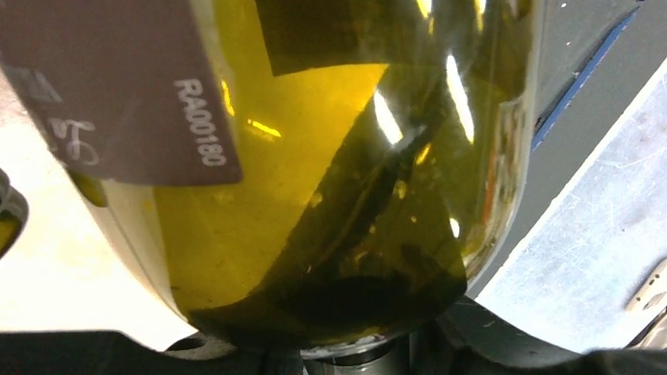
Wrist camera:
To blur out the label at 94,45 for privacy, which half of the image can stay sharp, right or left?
right
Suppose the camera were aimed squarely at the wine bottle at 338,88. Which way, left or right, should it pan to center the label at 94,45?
left
